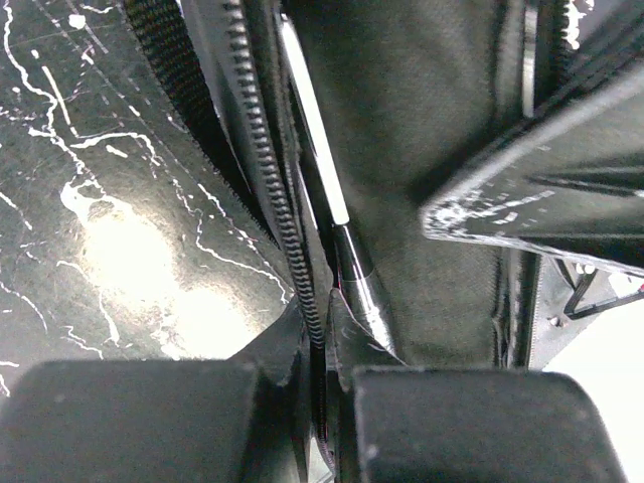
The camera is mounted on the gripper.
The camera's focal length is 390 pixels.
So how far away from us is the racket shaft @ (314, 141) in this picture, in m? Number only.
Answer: 0.132
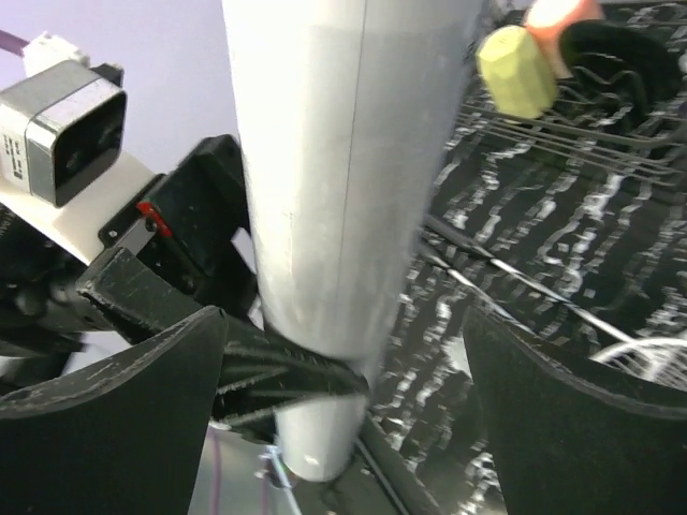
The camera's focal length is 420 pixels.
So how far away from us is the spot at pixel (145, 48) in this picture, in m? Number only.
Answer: 0.596
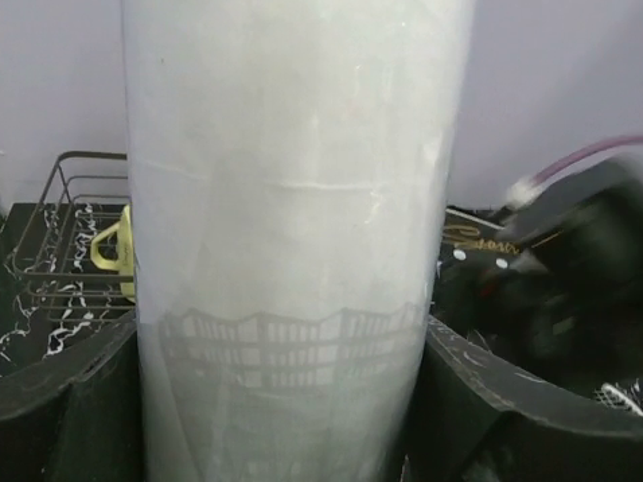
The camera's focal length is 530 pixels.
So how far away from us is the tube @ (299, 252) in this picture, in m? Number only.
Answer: 0.082
